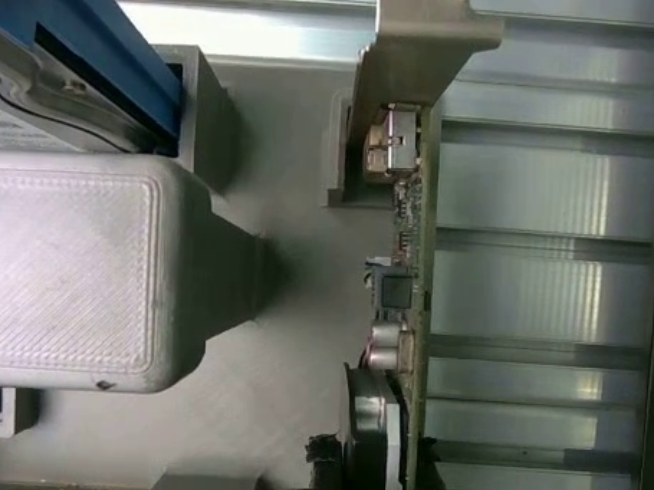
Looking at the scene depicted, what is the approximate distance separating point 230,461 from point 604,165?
174 millimetres

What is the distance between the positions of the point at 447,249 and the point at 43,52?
0.482 ft

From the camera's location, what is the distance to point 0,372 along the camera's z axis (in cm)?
6.4

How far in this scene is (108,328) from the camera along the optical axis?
6.4 cm

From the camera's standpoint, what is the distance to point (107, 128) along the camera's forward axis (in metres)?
0.143

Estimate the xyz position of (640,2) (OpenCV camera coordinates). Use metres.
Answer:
(0.113, -0.088, 0.209)

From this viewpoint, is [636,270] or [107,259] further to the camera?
[636,270]

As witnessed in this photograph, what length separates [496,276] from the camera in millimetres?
207

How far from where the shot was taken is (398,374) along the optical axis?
13.7 centimetres

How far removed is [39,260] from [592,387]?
0.645 feet

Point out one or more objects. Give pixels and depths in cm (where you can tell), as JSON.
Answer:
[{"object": "gpu", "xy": [413, 272]}, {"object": "grey holder block", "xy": [68, 272], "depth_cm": 6.4}]

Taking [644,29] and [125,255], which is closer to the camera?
[125,255]

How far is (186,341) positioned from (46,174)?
25 mm

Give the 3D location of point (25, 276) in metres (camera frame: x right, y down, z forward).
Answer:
(-0.035, 0.004, 0.065)

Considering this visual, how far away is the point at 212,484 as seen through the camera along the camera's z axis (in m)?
0.192

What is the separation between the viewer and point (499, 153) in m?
0.209

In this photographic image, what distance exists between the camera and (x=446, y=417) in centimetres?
20.5
